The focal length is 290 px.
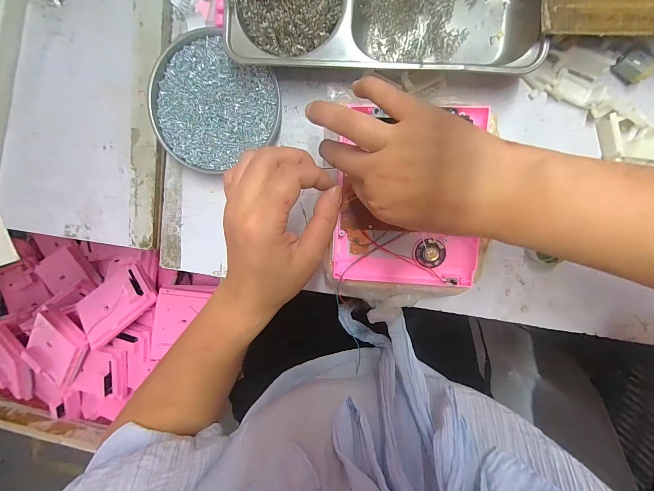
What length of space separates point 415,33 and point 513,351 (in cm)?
80.4

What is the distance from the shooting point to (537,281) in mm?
308

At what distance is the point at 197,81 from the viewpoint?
30.3cm

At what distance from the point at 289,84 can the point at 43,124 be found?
28.4cm

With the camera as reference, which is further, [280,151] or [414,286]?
[414,286]

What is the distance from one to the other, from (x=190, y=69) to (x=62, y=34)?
15.7 centimetres

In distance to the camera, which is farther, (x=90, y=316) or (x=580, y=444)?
(x=90, y=316)

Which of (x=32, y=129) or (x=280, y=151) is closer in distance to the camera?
(x=280, y=151)

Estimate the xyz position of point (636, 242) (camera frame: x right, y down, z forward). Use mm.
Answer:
(156, -1, 147)

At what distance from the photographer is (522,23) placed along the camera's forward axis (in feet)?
0.900

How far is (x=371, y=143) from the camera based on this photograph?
7.60 inches

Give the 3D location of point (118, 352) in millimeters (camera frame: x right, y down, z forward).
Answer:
(-469, 240, 656)

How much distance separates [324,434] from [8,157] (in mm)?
461

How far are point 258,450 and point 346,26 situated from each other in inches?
14.32

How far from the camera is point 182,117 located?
31.0cm

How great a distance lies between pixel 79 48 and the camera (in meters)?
0.319

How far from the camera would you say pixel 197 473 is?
21.1 centimetres

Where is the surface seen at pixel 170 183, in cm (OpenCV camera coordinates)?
(-18.0, -7.1, 33.6)

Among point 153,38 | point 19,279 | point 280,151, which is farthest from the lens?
point 19,279

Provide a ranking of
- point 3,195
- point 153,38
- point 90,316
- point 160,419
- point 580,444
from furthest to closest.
1. point 90,316
2. point 580,444
3. point 3,195
4. point 153,38
5. point 160,419

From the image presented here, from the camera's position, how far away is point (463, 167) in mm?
176

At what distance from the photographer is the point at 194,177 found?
33.4 cm

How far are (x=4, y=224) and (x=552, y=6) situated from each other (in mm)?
604
